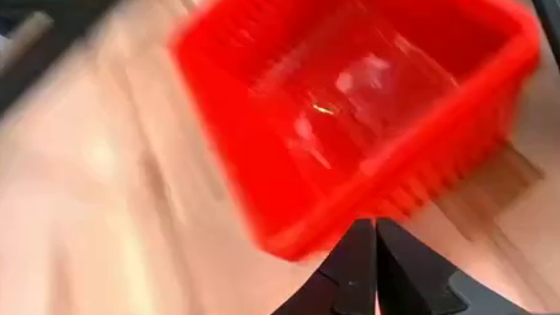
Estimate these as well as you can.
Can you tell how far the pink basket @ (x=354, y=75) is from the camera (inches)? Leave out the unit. 9.5
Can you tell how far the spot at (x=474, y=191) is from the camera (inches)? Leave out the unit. 7.1
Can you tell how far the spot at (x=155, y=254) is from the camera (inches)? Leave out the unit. 11.3
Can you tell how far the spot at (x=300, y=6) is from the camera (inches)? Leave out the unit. 9.6
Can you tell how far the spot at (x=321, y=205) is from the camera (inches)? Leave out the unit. 5.7
